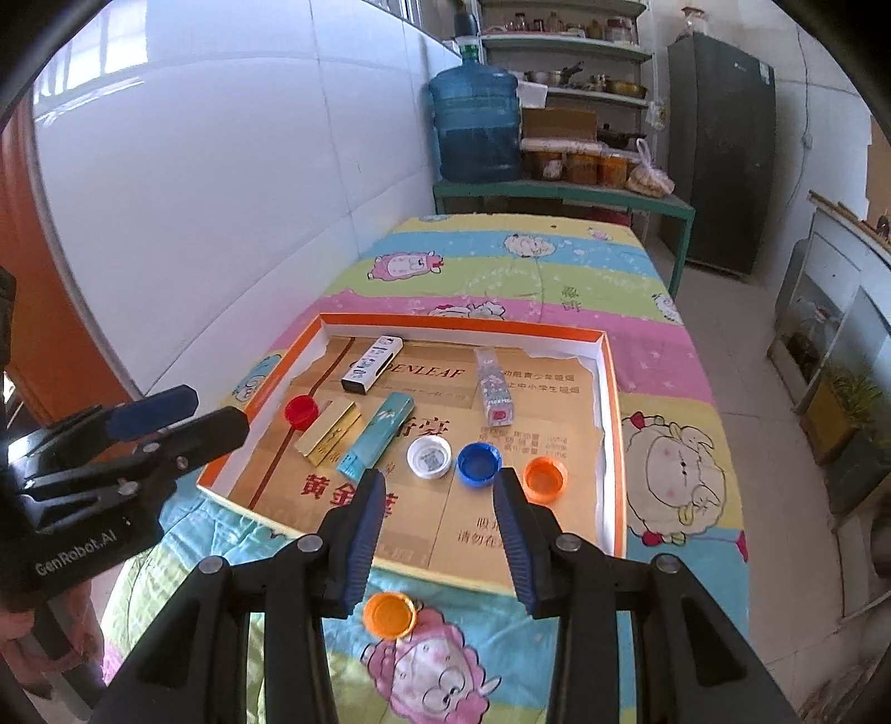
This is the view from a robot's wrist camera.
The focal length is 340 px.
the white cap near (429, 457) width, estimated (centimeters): 3.2
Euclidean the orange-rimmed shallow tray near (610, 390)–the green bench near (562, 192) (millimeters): 840
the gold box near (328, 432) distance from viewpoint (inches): 10.1
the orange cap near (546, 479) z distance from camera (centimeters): 22.1
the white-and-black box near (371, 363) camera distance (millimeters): 312
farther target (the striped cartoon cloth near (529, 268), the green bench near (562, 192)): green bench
